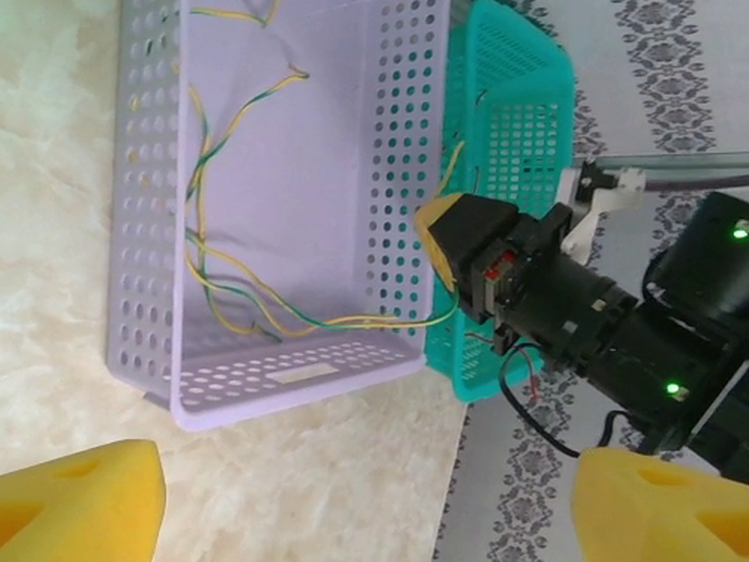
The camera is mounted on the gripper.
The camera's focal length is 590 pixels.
1. How much does the wrist need to advance for the fingertips to be even with the entire lilac perforated plastic basket at x=271, y=390?
Looks like 0.223 m.
2. For the next grasp on the entire lilac perforated plastic basket at x=271, y=390, shift left or shift right?
Left, I think.
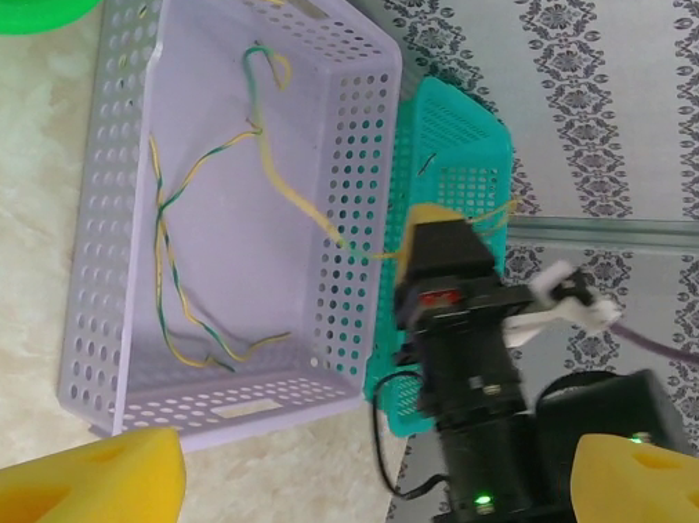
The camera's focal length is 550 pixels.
3. How much does the wrist need to advance for the fingertips to be even with the lavender basket at x=94, y=337?
Looks like 0.200 m.
4. For the next grasp on the lavender basket at x=94, y=337, shift left or shift right?
Left, I think.
